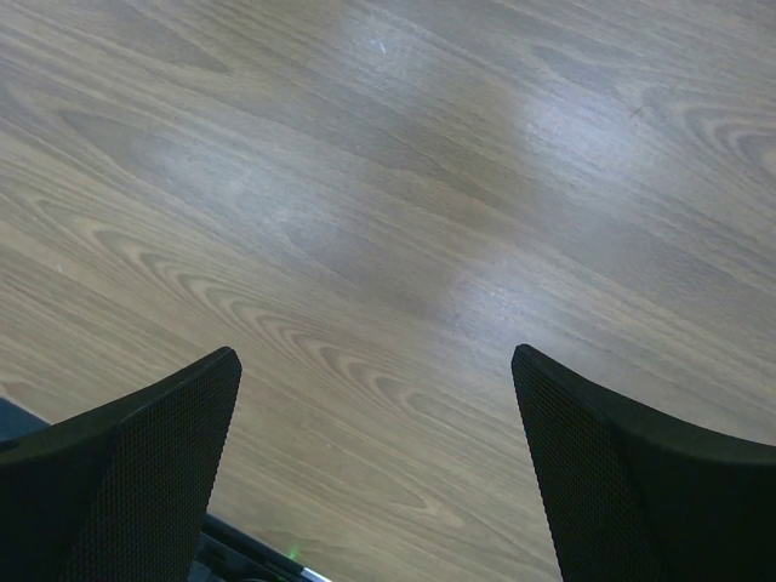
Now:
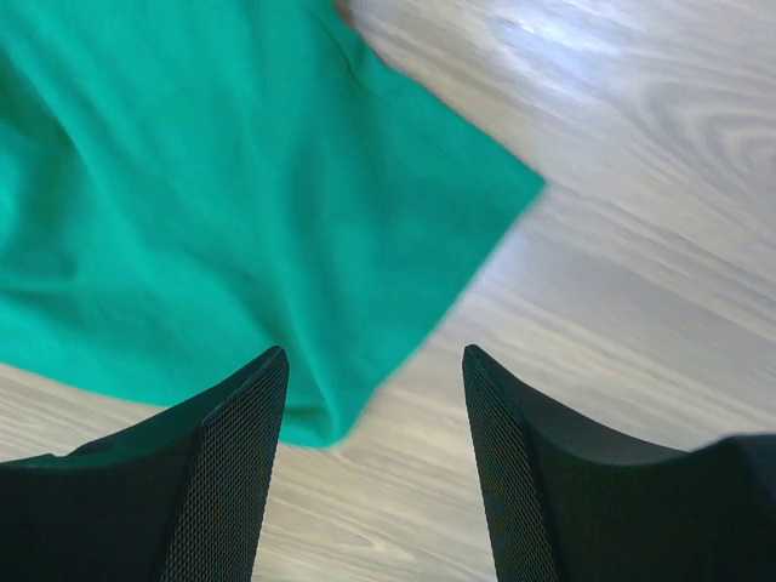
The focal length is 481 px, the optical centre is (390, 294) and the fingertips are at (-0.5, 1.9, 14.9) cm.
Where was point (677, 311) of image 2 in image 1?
[683, 264]
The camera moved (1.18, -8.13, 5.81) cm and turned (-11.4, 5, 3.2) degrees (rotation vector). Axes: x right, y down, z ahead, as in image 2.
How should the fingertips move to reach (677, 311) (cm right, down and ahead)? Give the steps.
In image 1: (683, 264)
Lens distortion: small
With the camera's turn undone = (683, 264) rotated by (11.4, -5, -3.2) degrees = (633, 154)
Disparity in y = 154 − 311 = -157 px
Pixels from centre = 154 − 294 = -140 px
Depth = (focal length × move down − pixels from centre × move ahead) ÷ disparity = (481 × (-8.13) − (-140) × 5.81) ÷ (-157) = (-3910.53 − (-813.4)) ÷ (-157) = -3097.13 ÷ (-157) = 19.7 cm
Right of the camera = (x − centre x) × depth ÷ focal length = (677 − 390) × 19.7 ÷ 481 = 11.8 cm
Down from the camera = (y − centre y) × depth ÷ focal length = (311 − 294) × 19.7 ÷ 481 = 0.7 cm
Offset = (right, down, depth) − fingertips = (11.8, 0.7, 19.7) − (-0.5, 1.9, 14.9) = (12.3, -1.2, 4.8) cm
Between the fingers? no
